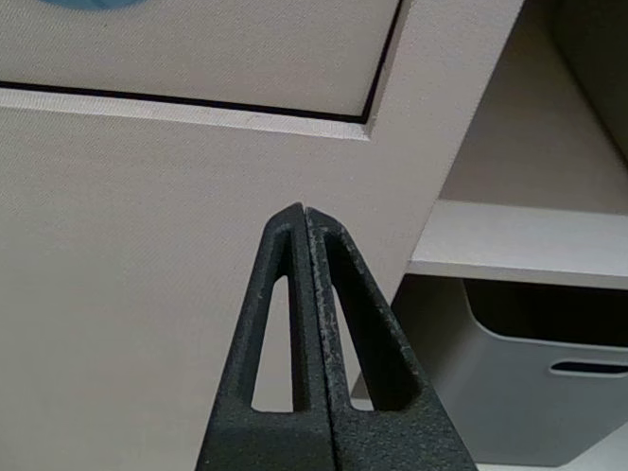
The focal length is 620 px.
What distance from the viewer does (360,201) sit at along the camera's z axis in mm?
385

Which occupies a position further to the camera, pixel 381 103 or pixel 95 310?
pixel 95 310

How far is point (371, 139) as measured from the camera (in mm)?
350

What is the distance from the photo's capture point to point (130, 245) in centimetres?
40.0

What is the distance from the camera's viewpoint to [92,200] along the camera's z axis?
0.37 metres

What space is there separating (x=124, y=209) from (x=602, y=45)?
48.2 centimetres

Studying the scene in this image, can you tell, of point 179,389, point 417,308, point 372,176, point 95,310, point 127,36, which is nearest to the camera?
point 127,36

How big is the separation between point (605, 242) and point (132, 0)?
39.5cm

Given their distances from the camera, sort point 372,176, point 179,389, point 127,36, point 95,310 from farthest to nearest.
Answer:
1. point 179,389
2. point 95,310
3. point 372,176
4. point 127,36

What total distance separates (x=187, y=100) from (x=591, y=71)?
44.9cm

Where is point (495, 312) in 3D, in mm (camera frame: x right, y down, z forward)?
(225, 98, 801)

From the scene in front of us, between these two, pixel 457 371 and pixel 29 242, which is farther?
pixel 457 371

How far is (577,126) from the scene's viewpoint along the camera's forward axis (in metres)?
0.61

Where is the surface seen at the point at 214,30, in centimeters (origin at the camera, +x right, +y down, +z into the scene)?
(-5.1, -10.3, 30.9)

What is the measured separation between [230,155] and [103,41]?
0.09 meters

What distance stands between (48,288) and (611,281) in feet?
1.37

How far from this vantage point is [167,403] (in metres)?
0.56

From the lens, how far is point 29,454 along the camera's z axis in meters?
0.64

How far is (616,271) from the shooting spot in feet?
1.58

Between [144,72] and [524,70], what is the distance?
46.4 cm

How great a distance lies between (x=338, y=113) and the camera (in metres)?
0.36

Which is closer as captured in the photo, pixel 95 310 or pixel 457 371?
pixel 95 310

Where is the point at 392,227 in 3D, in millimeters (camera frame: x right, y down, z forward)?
(49, -5, 403)
